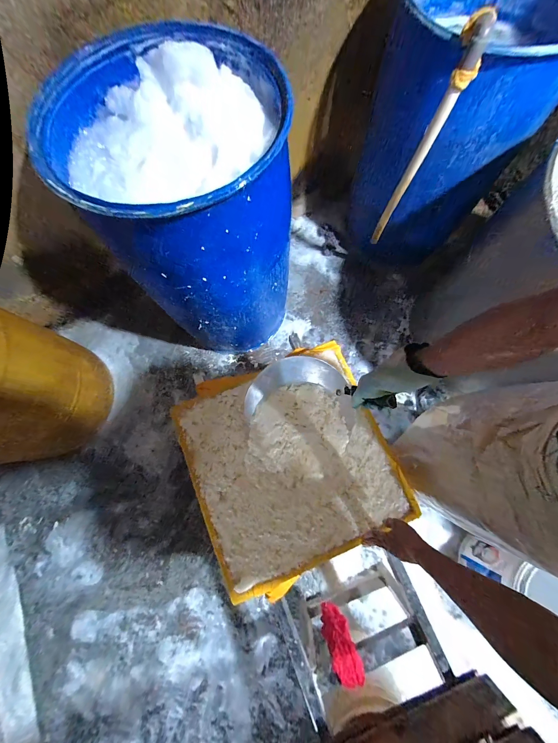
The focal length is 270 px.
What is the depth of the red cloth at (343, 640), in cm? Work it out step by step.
Opposite edges: (325, 601), (354, 688)
Real size ≈ 29.7 cm
Size in the image = √((354 - 325)² + (688 - 601)²) = 92 px
Distance = focal length × real size / size in the image = 270 × 29.7 / 92 = 87.2 cm
